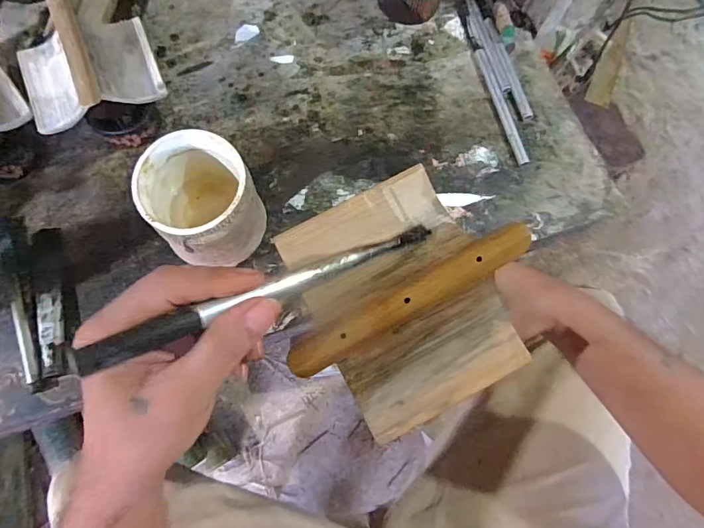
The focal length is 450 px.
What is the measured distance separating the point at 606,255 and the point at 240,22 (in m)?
0.805

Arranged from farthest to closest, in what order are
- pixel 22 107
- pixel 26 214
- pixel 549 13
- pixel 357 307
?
1. pixel 549 13
2. pixel 26 214
3. pixel 22 107
4. pixel 357 307

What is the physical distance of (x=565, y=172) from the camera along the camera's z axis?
53.1 centimetres

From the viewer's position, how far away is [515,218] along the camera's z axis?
1.683ft

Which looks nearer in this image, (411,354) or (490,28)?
(411,354)

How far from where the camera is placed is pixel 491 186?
1.717ft

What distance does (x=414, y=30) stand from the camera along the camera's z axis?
0.577 meters

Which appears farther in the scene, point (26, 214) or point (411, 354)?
point (26, 214)

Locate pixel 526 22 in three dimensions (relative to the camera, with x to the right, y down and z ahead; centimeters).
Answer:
(22.7, -31.3, 58.2)

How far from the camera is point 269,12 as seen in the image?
0.574 m

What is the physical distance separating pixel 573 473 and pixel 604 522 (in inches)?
1.97

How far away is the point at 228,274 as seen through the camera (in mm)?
230

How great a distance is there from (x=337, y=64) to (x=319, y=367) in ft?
1.433

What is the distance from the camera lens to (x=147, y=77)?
17.42 inches

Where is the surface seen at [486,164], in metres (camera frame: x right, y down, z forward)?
(0.159, -0.118, 0.530)

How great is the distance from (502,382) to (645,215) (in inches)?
22.95

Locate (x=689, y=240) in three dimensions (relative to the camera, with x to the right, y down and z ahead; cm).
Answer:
(67.5, -4.7, 89.8)

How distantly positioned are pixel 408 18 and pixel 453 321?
1.459 feet

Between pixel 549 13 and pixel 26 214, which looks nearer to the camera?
pixel 26 214

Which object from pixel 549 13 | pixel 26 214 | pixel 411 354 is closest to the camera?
pixel 411 354

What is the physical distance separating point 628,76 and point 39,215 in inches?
36.89

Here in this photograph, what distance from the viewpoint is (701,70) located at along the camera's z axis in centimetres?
85.1

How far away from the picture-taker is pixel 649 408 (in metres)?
0.329
